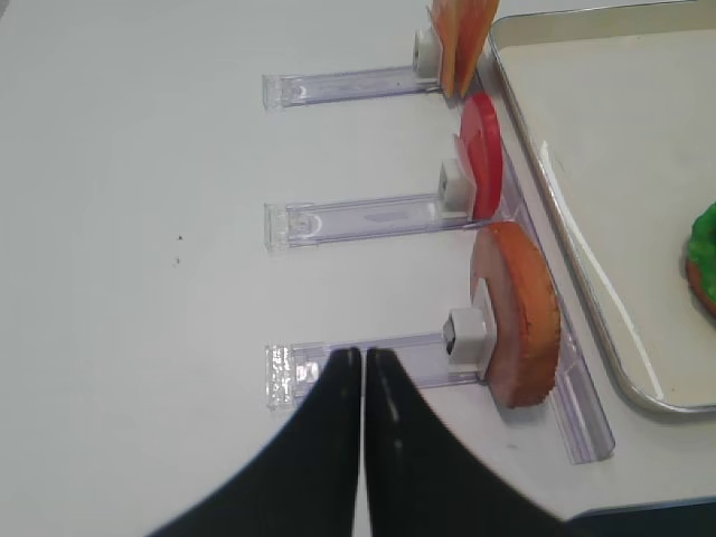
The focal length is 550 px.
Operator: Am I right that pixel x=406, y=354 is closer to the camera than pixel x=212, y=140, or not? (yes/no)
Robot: Yes
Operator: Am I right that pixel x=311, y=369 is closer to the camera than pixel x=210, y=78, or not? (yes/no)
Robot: Yes
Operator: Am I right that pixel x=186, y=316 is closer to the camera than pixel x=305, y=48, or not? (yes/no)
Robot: Yes
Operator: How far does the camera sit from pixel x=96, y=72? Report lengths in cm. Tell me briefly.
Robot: Close to 50.9cm.
